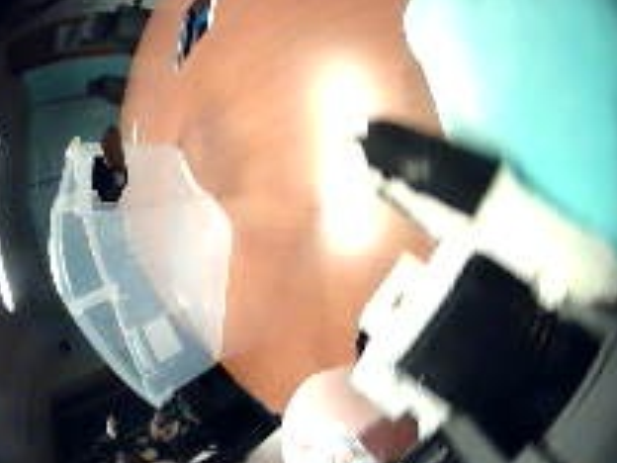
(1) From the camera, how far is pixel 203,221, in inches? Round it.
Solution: 9 inches
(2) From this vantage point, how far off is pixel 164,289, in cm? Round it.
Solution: 21 centimetres
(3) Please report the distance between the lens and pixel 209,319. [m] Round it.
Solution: 0.31 metres
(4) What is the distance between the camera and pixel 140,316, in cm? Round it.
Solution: 19 centimetres
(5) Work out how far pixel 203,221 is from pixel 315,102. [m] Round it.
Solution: 0.16 metres
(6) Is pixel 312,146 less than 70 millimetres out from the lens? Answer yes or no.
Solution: No
